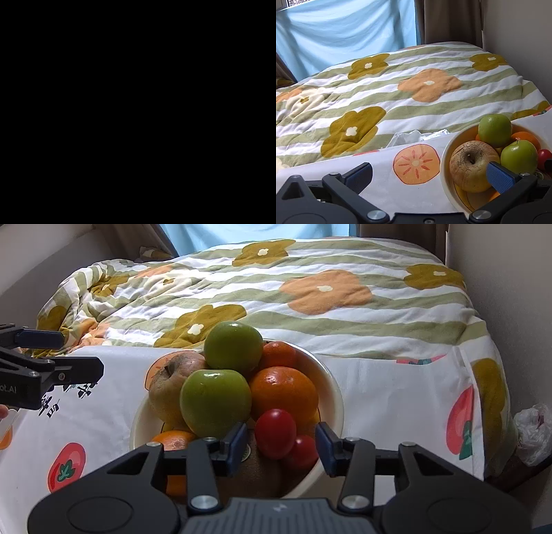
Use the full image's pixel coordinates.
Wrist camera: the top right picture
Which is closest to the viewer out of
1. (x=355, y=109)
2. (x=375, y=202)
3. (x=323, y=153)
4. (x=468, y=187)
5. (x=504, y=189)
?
(x=504, y=189)

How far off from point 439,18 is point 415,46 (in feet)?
1.076

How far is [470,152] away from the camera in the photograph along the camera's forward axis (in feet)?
0.743

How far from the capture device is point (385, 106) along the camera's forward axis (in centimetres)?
75.2

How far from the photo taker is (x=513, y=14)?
0.882 m

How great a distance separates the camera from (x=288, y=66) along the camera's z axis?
52.34 inches

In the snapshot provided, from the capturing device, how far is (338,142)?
2.160ft

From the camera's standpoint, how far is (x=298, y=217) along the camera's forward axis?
50 mm

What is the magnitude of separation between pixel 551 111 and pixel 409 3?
1.389 m

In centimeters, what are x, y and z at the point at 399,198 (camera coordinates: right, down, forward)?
(-2.5, 13.6, 25.6)

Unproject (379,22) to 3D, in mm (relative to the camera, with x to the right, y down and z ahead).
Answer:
(-302, -753, 1354)

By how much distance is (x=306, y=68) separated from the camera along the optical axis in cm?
139.5

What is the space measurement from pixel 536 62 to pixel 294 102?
1.451 meters

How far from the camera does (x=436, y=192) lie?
0.256 meters

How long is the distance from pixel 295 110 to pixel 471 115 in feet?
2.997

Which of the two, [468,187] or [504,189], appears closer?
[504,189]

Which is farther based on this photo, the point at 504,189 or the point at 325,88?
the point at 325,88
